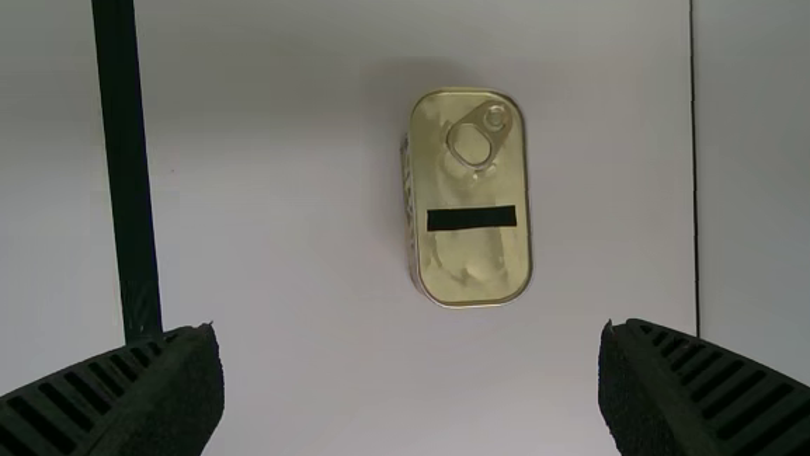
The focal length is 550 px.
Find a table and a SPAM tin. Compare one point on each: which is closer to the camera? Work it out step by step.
Table: at (310, 387), depth ~ 29.2 cm
SPAM tin: at (472, 268), depth ~ 25.7 cm
Depths: 25.7 < 29.2
Answer: SPAM tin
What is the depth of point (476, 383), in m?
0.309
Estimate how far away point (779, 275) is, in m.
0.277
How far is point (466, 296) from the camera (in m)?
0.257
